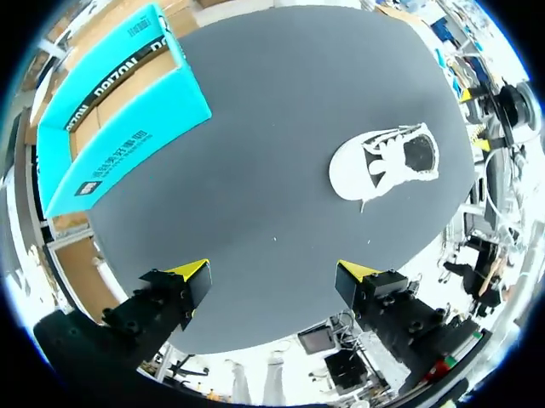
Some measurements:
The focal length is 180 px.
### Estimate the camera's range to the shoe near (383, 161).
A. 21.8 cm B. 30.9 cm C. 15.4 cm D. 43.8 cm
A

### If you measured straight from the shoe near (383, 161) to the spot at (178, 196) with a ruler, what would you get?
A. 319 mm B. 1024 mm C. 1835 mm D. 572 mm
A

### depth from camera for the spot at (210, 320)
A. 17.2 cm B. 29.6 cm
B

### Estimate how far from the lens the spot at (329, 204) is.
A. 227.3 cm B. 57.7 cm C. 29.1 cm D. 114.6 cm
C

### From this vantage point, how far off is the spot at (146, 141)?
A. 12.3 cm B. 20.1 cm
B

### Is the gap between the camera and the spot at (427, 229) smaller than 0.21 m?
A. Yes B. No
B

